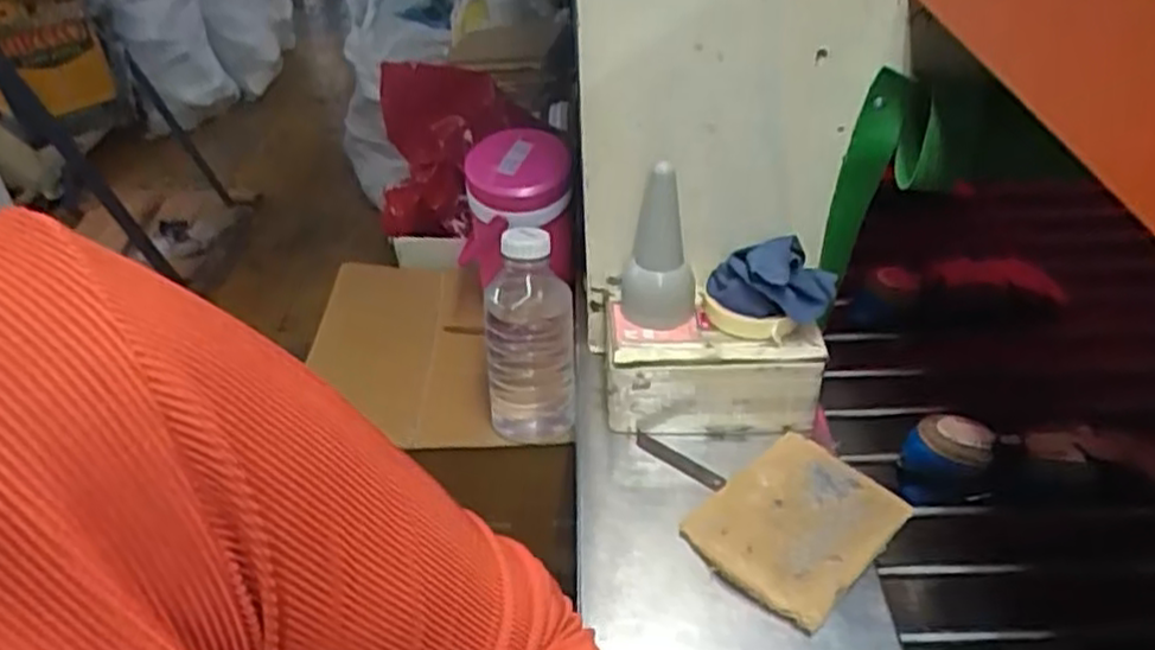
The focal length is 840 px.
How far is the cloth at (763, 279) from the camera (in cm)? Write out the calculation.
Endpoints: (706, 281), (836, 281)
Physical span ≈ 11.6 cm
Span in the image = 836 − 706 = 130 px
Depth = focal length × physical span / span in the image = 840 × 11.6 / 130 = 75.0 cm
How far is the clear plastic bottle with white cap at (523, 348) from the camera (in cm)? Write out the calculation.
Endpoints: (526, 226), (531, 444)
Physical span ≈ 22.5 cm
Span in the image = √((531 − 526)² + (444 − 226)²) = 218 px
Depth = focal length × physical span / span in the image = 840 × 22.5 / 218 = 86.7 cm
